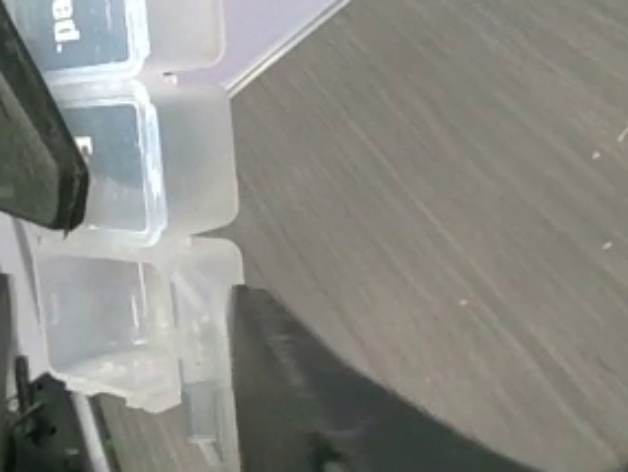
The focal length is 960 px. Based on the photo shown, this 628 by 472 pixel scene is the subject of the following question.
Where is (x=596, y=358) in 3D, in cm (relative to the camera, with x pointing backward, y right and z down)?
(-46.4, 12.4, 5.5)

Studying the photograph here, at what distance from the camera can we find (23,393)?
1.991ft

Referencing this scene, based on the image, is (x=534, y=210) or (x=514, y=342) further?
(x=534, y=210)

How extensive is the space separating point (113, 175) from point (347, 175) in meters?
0.45

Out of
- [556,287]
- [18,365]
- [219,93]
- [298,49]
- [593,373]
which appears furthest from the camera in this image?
[298,49]

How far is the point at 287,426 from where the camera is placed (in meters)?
0.09

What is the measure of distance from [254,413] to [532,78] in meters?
0.49

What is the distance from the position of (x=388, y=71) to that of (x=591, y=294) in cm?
21.9

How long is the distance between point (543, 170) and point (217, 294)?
394 mm

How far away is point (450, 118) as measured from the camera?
0.59 meters

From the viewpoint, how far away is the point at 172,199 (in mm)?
158

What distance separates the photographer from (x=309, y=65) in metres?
0.68

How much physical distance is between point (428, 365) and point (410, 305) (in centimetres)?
3.9

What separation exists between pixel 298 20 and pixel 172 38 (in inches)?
22.68

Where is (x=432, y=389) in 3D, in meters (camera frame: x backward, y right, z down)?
(-0.494, 0.056, 0.075)

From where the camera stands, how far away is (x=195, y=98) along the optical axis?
0.16m

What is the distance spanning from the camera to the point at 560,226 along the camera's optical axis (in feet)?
1.68

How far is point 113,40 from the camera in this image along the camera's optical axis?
155mm

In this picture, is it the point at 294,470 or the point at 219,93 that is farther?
the point at 219,93

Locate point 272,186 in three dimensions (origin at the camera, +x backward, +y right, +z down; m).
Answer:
(-0.632, -0.030, -0.033)

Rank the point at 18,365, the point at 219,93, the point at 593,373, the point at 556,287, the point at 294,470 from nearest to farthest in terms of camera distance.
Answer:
the point at 294,470
the point at 219,93
the point at 593,373
the point at 556,287
the point at 18,365

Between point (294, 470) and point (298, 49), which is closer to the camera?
point (294, 470)

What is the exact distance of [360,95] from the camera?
63.8 centimetres
